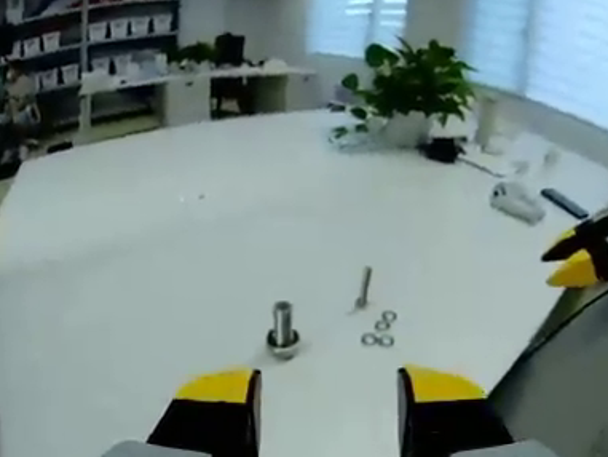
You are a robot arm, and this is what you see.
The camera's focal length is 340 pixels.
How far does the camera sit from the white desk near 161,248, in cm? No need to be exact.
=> 51 centimeters
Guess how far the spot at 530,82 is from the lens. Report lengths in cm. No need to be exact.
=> 193 centimeters
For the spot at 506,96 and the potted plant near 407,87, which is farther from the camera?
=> The spot at 506,96
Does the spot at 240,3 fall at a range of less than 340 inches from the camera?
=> Yes
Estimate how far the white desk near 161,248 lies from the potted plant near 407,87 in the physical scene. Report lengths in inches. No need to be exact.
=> 31 inches
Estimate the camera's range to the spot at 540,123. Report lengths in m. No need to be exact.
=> 1.95 meters
